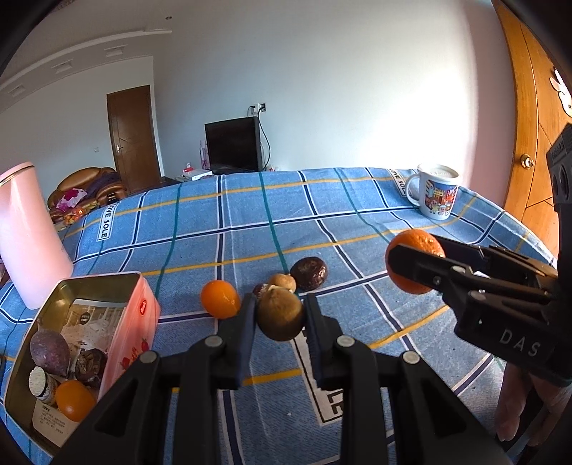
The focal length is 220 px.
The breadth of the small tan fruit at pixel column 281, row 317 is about 2.6 centimeters.
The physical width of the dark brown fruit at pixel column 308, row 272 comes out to 3.5 centimeters.
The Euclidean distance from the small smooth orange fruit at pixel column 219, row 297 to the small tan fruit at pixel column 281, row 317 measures 9.9 centimeters.
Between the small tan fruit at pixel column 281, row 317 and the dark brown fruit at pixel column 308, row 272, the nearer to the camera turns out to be the small tan fruit.
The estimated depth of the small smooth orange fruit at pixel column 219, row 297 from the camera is 18.4 centimeters.
